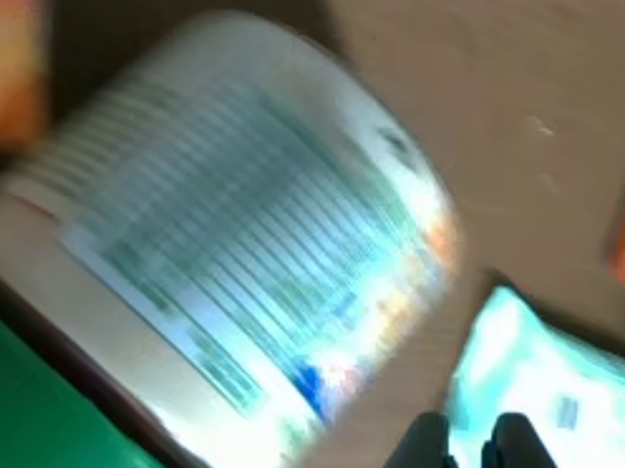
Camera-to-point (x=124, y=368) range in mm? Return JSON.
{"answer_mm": 126}

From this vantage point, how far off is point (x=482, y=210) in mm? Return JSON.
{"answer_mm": 234}

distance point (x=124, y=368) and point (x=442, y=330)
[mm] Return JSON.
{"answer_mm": 128}

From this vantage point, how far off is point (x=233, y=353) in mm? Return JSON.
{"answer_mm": 131}

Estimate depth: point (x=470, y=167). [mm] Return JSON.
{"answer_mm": 229}

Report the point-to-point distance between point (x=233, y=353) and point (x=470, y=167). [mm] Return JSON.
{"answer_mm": 119}

